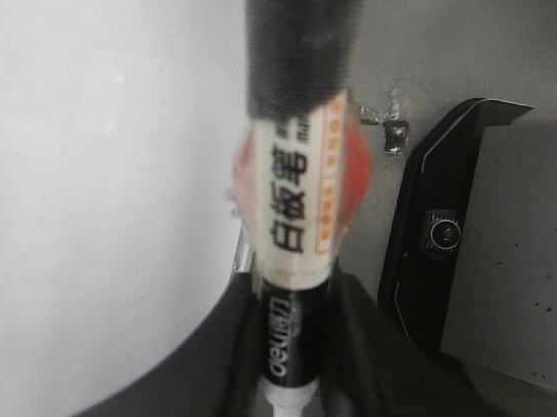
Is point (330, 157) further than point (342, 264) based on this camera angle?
No

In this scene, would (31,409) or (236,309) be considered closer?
(236,309)

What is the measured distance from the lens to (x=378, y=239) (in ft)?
3.363

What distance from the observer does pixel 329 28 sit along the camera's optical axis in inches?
3.03

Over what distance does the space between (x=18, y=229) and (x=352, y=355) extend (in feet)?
0.648

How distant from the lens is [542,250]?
0.612 meters

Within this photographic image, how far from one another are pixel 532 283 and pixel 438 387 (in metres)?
0.620

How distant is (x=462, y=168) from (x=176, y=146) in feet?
2.294

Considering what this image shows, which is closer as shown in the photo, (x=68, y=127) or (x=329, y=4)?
(x=329, y=4)

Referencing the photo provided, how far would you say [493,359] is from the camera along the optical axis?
26.03 inches

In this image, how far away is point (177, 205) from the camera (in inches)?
12.05

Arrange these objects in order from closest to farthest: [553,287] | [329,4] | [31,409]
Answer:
[329,4] → [31,409] → [553,287]

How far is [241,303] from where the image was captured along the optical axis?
10.6cm

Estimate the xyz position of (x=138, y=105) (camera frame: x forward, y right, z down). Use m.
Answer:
(0.272, -0.076, -0.056)

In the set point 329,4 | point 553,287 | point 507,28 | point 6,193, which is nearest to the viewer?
point 329,4

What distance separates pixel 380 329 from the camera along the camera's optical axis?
9.4 centimetres

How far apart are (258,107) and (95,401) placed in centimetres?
25.1

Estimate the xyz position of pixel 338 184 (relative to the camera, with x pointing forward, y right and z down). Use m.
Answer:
(0.092, 0.011, -0.004)

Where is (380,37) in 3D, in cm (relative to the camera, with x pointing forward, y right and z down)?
(103.5, 21.5, -36.0)

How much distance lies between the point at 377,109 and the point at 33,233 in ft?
2.893

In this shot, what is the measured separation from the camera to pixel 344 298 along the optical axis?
10.5cm

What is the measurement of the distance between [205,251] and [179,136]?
80 millimetres

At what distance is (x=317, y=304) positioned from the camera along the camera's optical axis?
0.341ft
